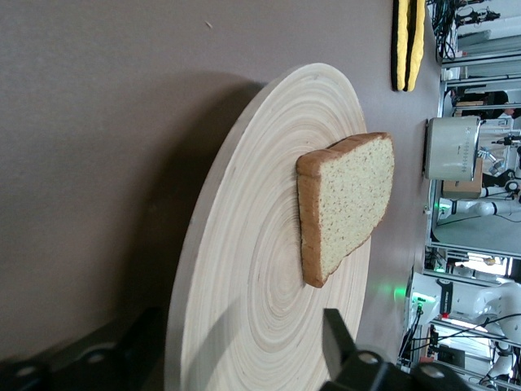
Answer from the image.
### Find the bread and give the pixel. If something is missing from the image, reply "unknown".
<350, 196>

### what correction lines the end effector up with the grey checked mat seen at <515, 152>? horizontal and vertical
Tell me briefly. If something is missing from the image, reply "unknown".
unknown

### Locate the plate and estimate the distance from the camera (inches). If something is missing from the image, reply "unknown".
<260, 270>, 8.4 in

